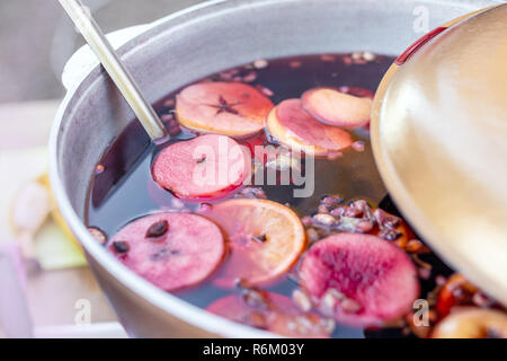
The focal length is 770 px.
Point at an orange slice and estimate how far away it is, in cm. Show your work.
Location: (258, 239)
Edges: (246, 199), (269, 280)
Span in pixels = √((269 - 246)² + (280 - 199)²) = 84 px
Physical span ≈ 5.8 cm
Depth = focal length × physical span / span in pixels = 770 × 5.8 / 84 = 53.2 cm
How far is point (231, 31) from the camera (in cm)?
67.4
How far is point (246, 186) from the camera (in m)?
0.567
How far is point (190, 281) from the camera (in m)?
0.502
